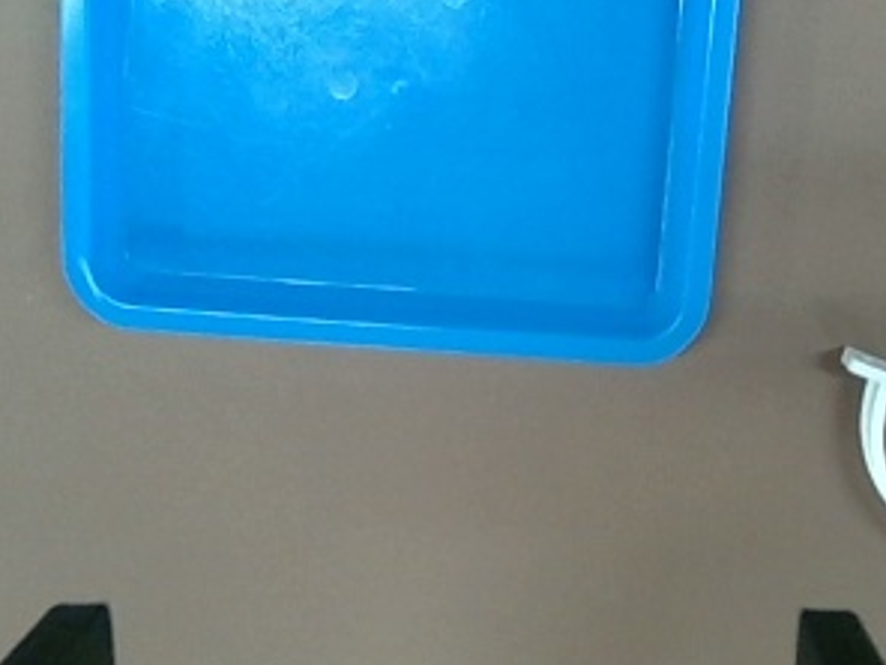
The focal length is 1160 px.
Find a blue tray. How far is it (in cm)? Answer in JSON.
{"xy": [393, 67], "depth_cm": 59.9}
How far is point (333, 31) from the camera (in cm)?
59.6
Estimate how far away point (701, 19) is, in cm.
57.5
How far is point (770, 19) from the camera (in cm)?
59.2
